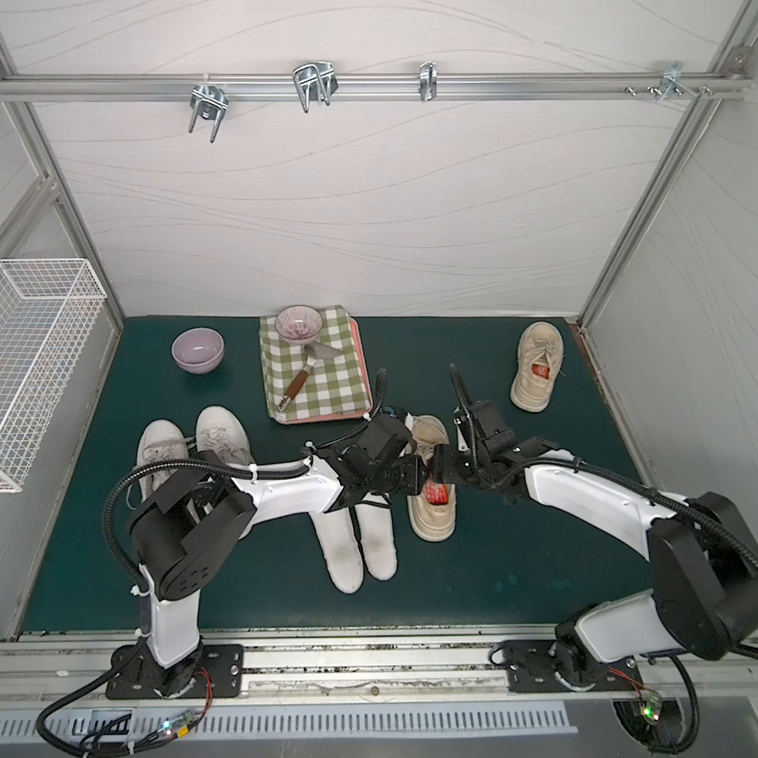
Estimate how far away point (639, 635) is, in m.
0.551
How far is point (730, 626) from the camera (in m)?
0.435
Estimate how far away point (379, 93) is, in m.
0.810
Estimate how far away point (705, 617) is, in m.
0.434
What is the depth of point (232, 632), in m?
0.822
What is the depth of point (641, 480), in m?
0.972
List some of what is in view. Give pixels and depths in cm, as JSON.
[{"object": "pink speckled bowl on cloth", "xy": [295, 323], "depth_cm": 119.2}, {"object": "aluminium base rail", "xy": [282, 667], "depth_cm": 76.4}, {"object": "green white checkered cloth", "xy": [335, 386], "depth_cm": 110.3}, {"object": "metal spatula wooden handle", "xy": [315, 350], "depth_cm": 118.3}]
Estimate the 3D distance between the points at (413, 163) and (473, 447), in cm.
56.0
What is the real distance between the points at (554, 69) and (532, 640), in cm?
93.3
